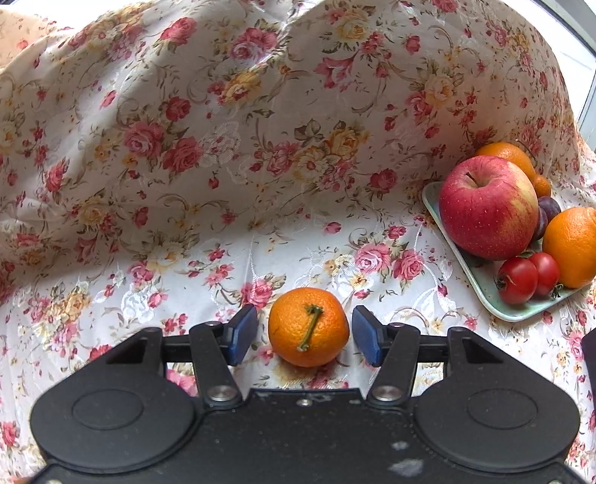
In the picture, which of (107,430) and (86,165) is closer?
(107,430)

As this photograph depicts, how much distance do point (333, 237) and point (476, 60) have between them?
19.8 centimetres

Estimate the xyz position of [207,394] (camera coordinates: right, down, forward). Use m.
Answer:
(-0.021, 0.034, 0.055)

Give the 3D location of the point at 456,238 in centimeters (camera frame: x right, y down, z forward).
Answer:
(10.9, -0.3, 17.3)

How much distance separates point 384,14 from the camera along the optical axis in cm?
14.6

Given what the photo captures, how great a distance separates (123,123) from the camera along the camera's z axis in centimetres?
14.0

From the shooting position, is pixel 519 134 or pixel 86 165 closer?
pixel 86 165

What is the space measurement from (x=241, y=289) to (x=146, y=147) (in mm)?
115

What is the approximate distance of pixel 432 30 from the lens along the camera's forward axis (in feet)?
0.501

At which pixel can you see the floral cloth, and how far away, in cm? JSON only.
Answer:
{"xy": [185, 155], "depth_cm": 17.0}

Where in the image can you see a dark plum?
[549, 206]

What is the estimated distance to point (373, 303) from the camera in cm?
16.8

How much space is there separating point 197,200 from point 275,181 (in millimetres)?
62

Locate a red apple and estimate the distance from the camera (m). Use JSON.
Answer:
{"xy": [487, 208], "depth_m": 0.143}

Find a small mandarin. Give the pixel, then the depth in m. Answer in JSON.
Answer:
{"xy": [308, 326], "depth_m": 0.113}

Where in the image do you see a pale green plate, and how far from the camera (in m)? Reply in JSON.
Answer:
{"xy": [484, 277], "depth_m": 0.178}

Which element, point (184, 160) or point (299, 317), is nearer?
point (299, 317)

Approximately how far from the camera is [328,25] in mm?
144

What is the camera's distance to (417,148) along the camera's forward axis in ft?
0.683

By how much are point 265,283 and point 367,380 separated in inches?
3.41

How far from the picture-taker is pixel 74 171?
5.63 inches

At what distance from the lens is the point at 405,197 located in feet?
0.764
